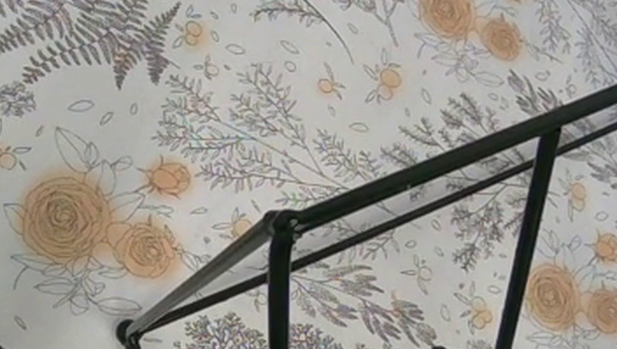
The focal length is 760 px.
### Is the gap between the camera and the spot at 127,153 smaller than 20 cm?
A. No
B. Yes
A

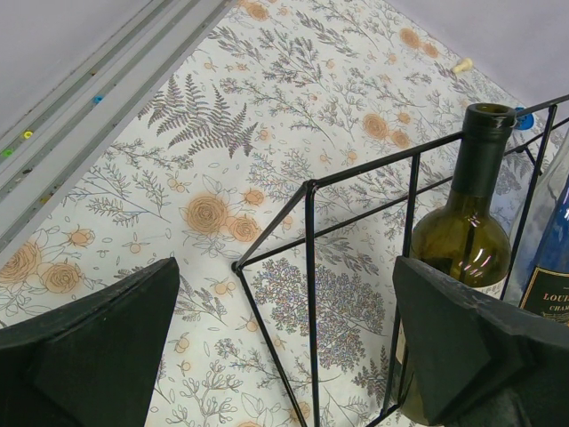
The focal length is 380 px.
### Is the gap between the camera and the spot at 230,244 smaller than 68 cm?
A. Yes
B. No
A

